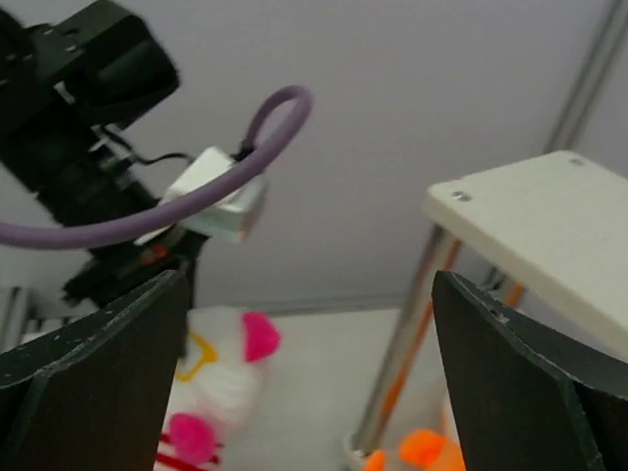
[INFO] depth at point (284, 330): 27 inches.
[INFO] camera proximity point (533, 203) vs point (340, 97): Point (533, 203).
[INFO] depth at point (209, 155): 12 inches.
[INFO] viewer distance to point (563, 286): 11 inches.
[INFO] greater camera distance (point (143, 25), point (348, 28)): Point (348, 28).
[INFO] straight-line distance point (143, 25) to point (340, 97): 14 inches.
